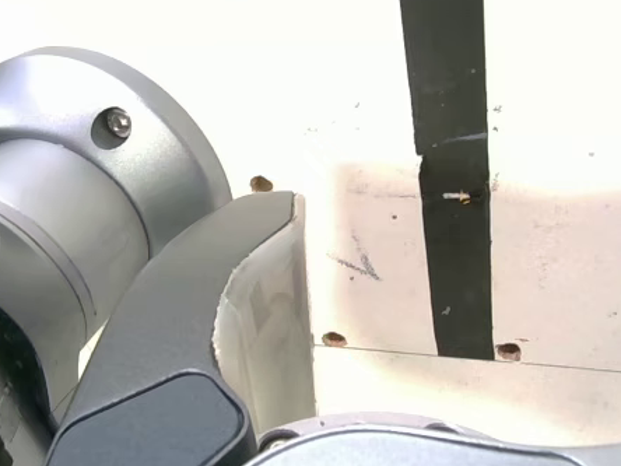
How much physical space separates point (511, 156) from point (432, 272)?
4.8 cm

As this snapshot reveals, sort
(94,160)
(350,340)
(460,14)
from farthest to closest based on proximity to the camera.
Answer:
(350,340) → (94,160) → (460,14)

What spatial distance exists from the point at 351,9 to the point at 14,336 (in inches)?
4.70

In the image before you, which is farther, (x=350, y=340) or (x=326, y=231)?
(x=350, y=340)

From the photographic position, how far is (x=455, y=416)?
22.1 cm

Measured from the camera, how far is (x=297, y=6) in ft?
0.484

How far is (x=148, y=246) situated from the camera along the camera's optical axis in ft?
0.594

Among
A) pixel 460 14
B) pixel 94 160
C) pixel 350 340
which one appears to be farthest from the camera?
pixel 350 340

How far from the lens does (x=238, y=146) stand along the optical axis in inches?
7.02

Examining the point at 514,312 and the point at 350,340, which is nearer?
the point at 514,312

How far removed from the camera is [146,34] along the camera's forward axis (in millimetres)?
165

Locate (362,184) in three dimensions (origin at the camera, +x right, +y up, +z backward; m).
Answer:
(0.016, 0.015, -0.172)

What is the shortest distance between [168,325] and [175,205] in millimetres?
100

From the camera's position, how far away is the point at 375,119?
0.159 m

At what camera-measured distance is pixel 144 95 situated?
6.60 inches

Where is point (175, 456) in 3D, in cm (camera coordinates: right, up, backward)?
(-1.6, -2.7, -6.3)

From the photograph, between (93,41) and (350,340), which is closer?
(93,41)

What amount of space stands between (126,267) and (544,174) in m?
0.128

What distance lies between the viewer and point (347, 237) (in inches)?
7.32

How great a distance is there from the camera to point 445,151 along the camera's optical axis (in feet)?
0.520

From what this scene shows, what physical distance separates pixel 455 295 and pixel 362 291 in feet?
0.106

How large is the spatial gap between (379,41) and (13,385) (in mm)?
130

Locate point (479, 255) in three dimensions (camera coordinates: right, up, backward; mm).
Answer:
(54, -7, -175)
